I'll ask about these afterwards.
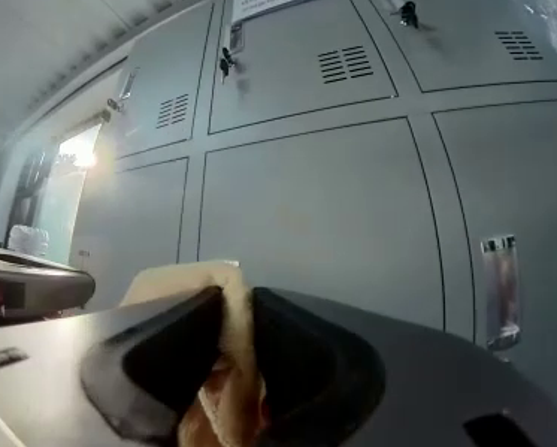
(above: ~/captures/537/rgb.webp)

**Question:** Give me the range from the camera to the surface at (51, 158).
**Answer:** 5.7 ft

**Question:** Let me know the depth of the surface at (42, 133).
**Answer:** 5.4 ft

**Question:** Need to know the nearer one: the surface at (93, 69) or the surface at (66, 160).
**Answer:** the surface at (93, 69)

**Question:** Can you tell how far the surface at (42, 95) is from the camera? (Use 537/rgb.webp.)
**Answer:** 4.5 ft

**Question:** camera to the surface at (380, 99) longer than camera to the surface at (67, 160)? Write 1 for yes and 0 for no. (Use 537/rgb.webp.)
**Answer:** 0

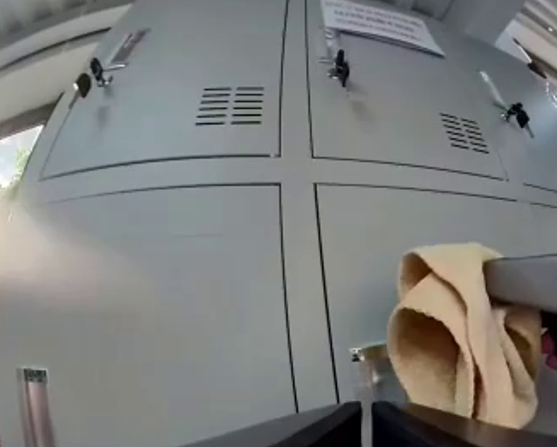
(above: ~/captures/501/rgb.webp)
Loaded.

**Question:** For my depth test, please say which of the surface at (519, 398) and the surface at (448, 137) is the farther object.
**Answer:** the surface at (448, 137)

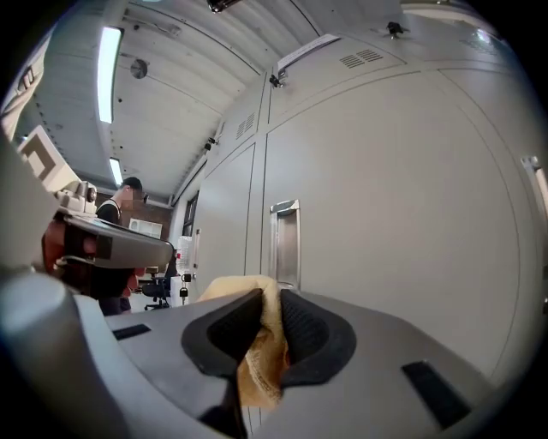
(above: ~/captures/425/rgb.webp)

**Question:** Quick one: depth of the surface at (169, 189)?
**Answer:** 9.5 ft

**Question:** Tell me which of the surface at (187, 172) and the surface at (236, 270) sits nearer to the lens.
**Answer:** the surface at (236, 270)

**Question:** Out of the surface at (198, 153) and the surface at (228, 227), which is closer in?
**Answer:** the surface at (228, 227)

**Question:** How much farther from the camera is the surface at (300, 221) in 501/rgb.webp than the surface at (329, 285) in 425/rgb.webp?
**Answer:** 0.4 ft

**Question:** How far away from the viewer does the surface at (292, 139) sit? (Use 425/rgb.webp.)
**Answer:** 0.5 ft

